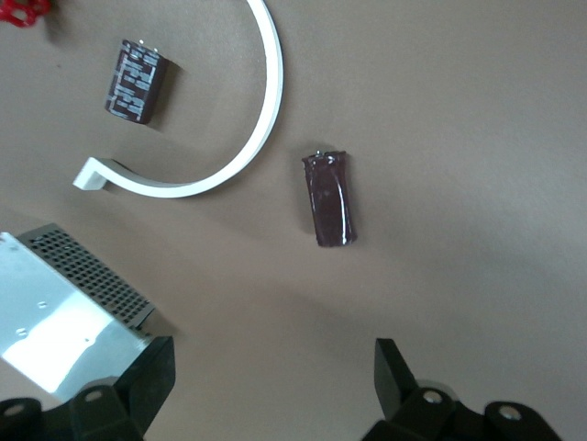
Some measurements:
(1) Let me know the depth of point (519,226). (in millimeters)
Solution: 248 mm
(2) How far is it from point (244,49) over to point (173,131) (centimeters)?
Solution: 7.5 cm
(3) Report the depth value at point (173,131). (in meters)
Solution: 0.253 m
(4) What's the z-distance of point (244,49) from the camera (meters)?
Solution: 0.233 m
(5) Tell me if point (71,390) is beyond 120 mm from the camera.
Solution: Yes
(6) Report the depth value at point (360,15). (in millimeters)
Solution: 221 mm
